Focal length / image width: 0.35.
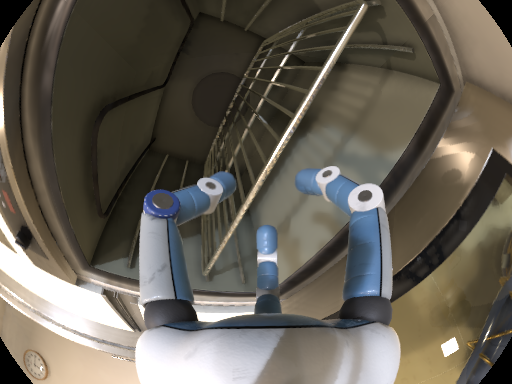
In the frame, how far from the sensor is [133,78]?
18.8 centimetres

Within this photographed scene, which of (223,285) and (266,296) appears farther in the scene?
(223,285)

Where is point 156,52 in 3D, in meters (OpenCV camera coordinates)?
(-0.181, -0.254, 0.215)

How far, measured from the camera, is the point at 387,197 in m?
0.202

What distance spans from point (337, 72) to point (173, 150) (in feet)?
1.674

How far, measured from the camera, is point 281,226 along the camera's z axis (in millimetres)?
352

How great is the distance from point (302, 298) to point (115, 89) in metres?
0.481

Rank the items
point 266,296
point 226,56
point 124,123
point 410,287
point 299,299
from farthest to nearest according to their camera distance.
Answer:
point 226,56 → point 299,299 → point 124,123 → point 410,287 → point 266,296

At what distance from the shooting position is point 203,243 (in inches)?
12.67

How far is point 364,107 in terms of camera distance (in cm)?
22.2

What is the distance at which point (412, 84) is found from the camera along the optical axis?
0.466 ft

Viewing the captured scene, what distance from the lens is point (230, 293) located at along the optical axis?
28.5 centimetres

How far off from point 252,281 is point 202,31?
24.35 inches

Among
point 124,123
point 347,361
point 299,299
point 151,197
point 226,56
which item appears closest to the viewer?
point 347,361

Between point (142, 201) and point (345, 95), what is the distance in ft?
1.538

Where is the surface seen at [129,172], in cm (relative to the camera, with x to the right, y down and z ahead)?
(-27.0, -4.2, 31.1)

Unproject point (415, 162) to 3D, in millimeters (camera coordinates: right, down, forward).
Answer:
(220, -41, 172)

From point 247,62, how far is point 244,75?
0.043 metres

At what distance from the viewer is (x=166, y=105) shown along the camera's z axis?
427 millimetres

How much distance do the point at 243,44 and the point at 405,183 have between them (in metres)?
0.494

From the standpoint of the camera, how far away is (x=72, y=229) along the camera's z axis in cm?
12.9

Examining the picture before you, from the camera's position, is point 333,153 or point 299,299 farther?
point 299,299

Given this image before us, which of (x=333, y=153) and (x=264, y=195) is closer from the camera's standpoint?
(x=333, y=153)
